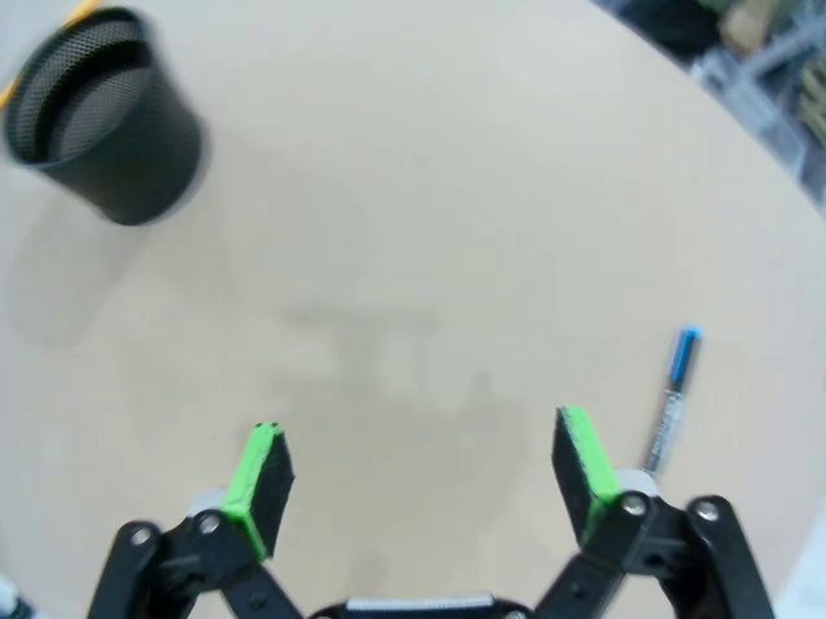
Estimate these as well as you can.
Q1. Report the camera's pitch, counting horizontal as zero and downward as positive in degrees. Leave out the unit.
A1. 80

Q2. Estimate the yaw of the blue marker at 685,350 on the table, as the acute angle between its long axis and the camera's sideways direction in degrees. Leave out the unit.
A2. 74

